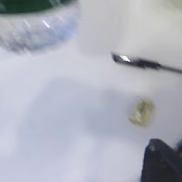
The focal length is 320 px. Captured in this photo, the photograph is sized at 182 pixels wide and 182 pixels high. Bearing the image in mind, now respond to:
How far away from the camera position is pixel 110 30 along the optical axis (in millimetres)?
499

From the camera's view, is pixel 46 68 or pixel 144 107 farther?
pixel 46 68

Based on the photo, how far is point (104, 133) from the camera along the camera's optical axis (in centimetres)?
42.0

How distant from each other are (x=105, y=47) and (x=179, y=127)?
16.1 cm

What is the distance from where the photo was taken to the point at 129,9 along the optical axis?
51.3 cm

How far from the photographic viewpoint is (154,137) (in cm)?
40.9

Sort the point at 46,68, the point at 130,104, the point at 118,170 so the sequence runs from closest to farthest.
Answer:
the point at 118,170 → the point at 130,104 → the point at 46,68

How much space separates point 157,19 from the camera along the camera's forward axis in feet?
1.62

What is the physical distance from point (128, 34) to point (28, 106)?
187 millimetres

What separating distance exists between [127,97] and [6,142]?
0.583 ft

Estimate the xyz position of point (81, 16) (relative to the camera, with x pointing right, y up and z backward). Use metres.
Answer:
(-0.016, 0.123, -0.522)

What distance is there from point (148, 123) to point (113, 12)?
0.657ft

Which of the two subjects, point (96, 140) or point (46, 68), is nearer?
point (96, 140)

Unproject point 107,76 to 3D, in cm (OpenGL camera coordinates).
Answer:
(2.4, 2.1, -46.0)

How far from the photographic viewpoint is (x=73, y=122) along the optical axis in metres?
0.43

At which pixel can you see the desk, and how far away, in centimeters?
(51, 108), 44.9 centimeters

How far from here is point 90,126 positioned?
427 mm

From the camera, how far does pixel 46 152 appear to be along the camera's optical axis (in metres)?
0.42
